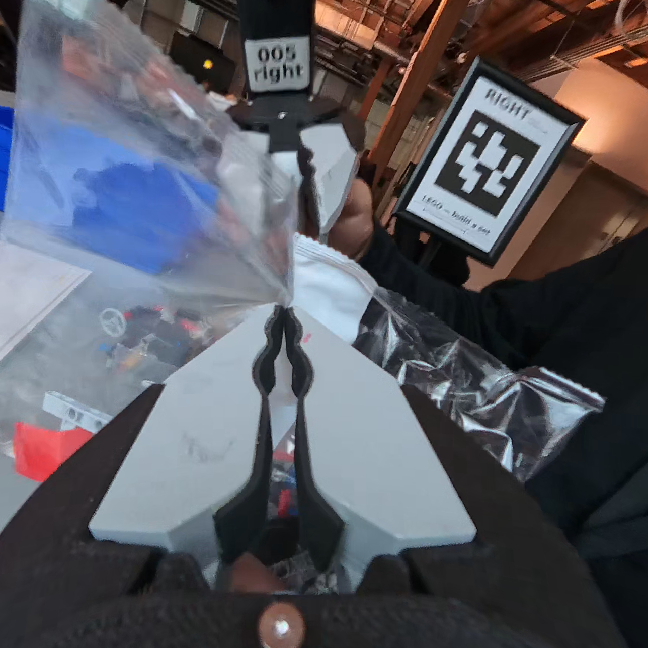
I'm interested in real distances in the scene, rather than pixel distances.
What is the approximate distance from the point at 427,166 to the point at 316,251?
0.768 m

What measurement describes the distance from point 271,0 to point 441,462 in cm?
26.2

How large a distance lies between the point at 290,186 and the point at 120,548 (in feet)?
0.387

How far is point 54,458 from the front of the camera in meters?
0.145

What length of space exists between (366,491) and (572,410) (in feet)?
0.406

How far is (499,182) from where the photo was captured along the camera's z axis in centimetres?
86.5

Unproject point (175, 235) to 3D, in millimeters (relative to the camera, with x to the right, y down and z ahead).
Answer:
(-50, -29, 133)

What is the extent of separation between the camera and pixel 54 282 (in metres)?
0.135

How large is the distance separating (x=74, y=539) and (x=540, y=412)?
15.9cm

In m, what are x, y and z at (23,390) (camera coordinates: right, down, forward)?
(-0.113, 0.025, 0.140)

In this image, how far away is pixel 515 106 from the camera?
0.834m

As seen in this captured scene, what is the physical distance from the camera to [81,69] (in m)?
0.110

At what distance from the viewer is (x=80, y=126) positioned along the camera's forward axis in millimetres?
116

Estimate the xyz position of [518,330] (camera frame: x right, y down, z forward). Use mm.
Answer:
(192, 9, 428)

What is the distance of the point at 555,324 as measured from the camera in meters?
0.403

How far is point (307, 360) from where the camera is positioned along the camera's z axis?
0.103 m

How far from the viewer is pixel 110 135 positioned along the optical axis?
118 millimetres
